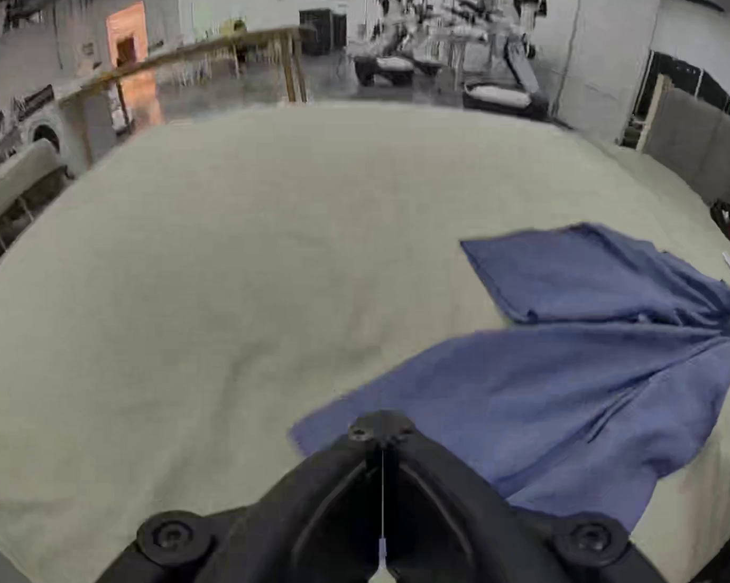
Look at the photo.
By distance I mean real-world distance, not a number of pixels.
So how far is the spot at (306, 188) from the spot at (185, 448)?
Answer:
35 cm
How much is the distance from the spot at (490, 102) to the spot at (628, 167)?
Answer:
176 cm
For the spot at (306, 188) and the spot at (240, 363), how much farther from the camera is the first?
Answer:
19 cm
Nearer to camera: the spot at (490, 102), or the spot at (185, 448)?
Answer:
The spot at (185, 448)
How far from the camera would you say the spot at (628, 167) is?
Answer:
58 cm
How do the spot at (386, 285) and the spot at (393, 142) compare, which is closer to the camera?
Answer:
The spot at (386, 285)
What is the distance between the spot at (393, 142) and the spot at (386, 285), measured point to point?
Answer:
39 cm
